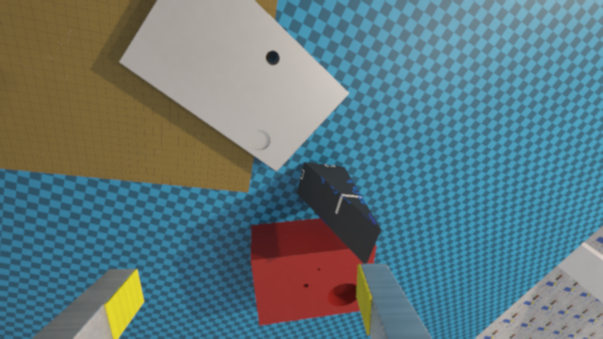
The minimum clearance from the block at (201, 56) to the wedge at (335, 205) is 0.029m.
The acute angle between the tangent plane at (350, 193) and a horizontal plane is 90 deg.
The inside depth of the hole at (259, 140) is 0.003m.
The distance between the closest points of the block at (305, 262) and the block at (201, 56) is 0.100m.
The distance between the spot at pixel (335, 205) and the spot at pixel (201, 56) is 0.215m.
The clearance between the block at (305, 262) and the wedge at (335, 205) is 0.037m.
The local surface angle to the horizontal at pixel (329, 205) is 66 deg.
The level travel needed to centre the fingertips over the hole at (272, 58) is 0.041m.
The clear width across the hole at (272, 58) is 0.015m.
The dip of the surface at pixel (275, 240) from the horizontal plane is 90 deg.
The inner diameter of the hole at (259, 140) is 0.026m.
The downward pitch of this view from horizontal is 60 deg.
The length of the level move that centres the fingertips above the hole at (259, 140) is 0.057m.
